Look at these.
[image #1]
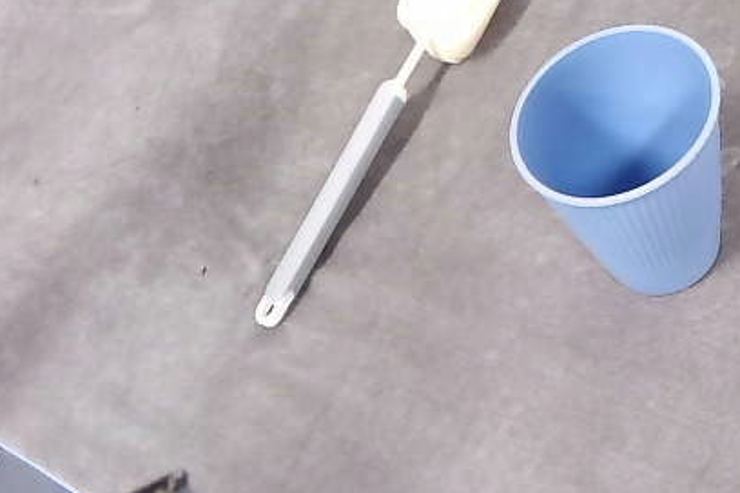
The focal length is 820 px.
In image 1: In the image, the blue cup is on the right.
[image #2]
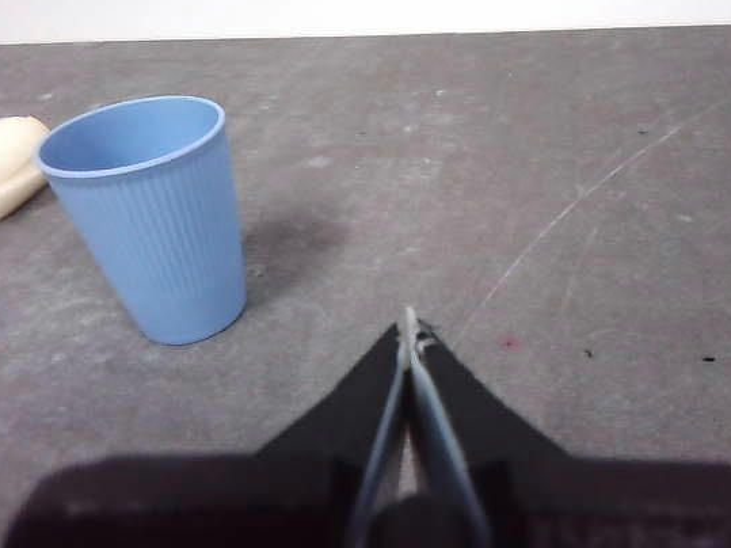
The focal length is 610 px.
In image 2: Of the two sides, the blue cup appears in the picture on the left.
